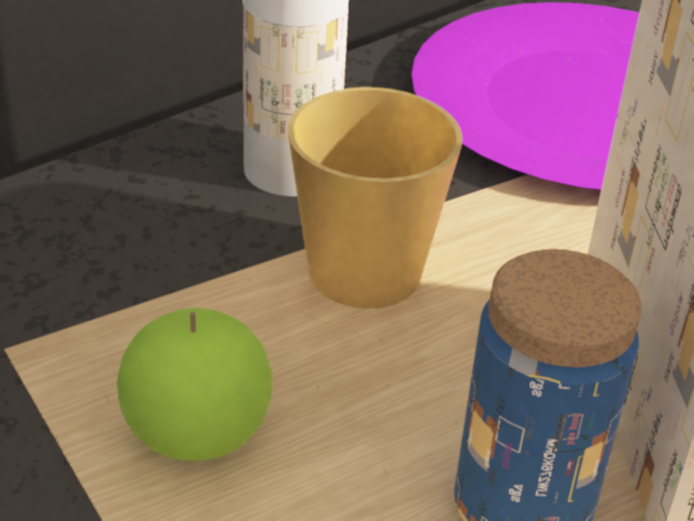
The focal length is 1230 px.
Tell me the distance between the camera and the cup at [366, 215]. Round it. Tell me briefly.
Close to 24in.
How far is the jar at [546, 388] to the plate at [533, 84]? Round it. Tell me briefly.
The distance is about 17in.
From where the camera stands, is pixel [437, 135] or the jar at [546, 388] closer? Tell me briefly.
the jar at [546, 388]
